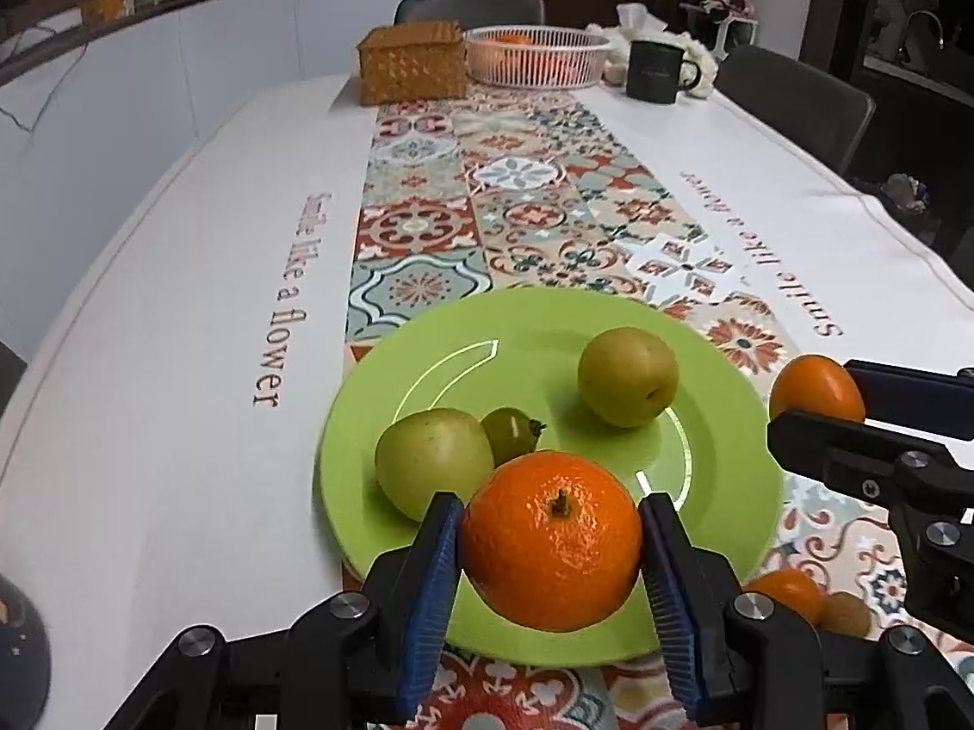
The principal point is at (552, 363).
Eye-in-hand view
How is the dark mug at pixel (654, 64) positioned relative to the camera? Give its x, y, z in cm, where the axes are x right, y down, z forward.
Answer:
[15.8, -47.1, 70.2]
